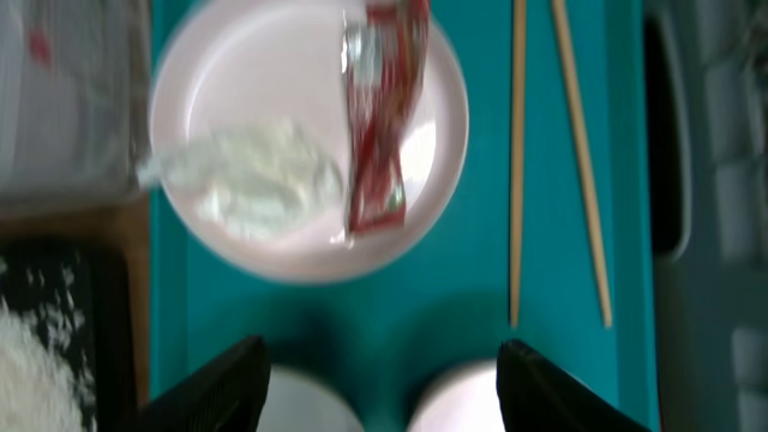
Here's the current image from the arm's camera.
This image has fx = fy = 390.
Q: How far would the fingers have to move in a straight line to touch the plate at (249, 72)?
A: 21.0 cm
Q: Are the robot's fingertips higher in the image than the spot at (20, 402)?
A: yes
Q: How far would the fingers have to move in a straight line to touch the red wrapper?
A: 18.6 cm
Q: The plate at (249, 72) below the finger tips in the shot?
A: no
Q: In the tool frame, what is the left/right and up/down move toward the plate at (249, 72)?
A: 8.5 cm left, 4.7 cm up
